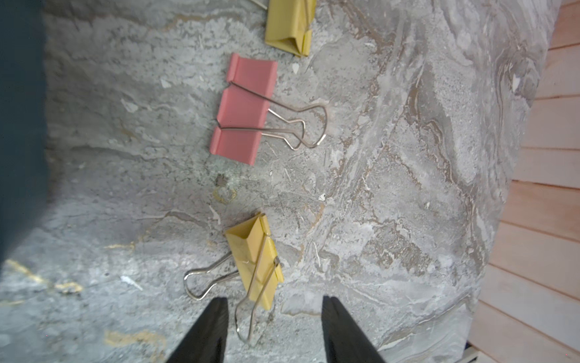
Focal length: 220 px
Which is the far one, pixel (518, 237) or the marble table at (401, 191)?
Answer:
Pixel (518, 237).
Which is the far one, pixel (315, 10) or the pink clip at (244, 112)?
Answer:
Pixel (315, 10).
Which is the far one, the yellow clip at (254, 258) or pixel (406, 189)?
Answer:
Pixel (406, 189).
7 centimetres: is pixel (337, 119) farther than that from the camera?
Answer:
Yes.
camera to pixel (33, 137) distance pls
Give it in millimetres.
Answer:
86 millimetres.
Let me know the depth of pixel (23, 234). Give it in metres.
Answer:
0.091 metres.
